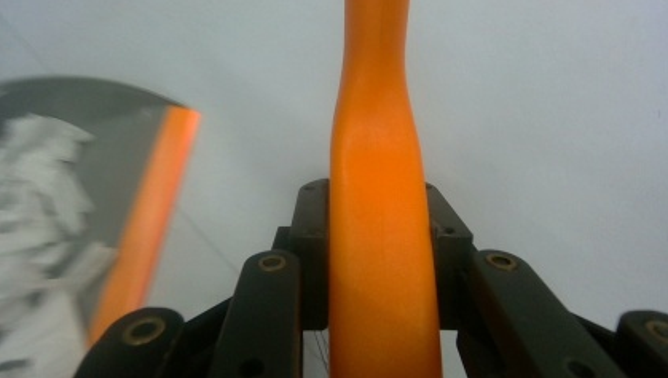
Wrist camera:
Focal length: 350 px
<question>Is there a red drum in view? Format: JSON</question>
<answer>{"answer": false}</answer>
